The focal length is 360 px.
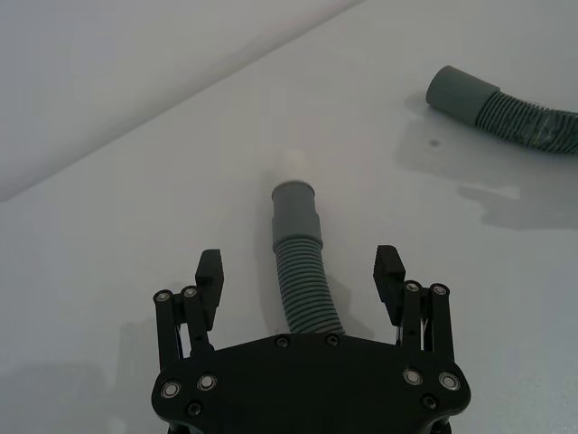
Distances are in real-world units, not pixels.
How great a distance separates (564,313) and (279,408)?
0.170 m

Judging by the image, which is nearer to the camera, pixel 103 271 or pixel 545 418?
pixel 545 418

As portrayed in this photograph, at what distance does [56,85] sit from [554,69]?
408 millimetres

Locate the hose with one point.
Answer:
(302,289)

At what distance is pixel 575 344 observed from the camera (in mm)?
174

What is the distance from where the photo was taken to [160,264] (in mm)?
223

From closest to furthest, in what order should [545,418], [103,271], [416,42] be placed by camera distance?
[545,418] < [103,271] < [416,42]

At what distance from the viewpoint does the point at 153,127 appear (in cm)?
29.9

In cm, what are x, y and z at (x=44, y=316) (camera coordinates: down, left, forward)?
(5.7, 14.2, 20.6)

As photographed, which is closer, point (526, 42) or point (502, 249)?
point (502, 249)

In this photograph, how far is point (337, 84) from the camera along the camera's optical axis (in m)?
0.295

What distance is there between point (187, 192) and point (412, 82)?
0.202 meters

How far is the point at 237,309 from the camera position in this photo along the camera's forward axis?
19.7 cm

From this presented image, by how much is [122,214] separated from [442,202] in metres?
0.215

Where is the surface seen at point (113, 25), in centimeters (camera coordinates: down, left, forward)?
(-14.4, 13.0, 26.2)

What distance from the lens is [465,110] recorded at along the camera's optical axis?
25.3 centimetres

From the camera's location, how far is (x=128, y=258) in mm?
227

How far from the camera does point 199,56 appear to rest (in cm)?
33.3
